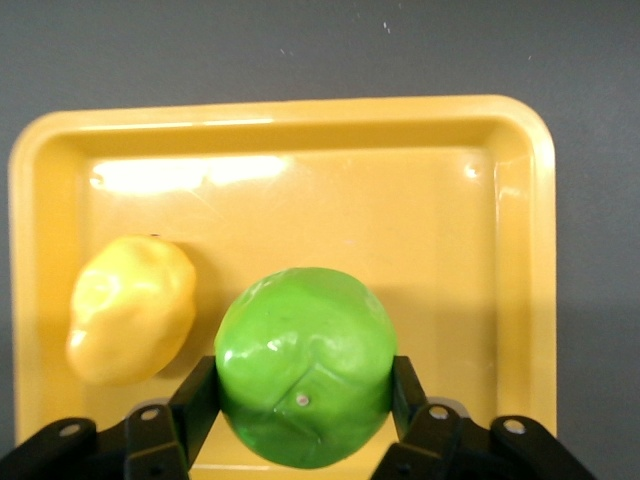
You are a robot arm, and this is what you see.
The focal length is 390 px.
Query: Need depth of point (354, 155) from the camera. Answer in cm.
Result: 25.8 cm
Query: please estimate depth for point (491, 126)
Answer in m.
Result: 0.233 m
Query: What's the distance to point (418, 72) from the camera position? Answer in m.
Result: 0.257 m
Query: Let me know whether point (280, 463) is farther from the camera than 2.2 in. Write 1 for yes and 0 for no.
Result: 1
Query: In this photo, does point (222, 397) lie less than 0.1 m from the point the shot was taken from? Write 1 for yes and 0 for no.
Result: 0
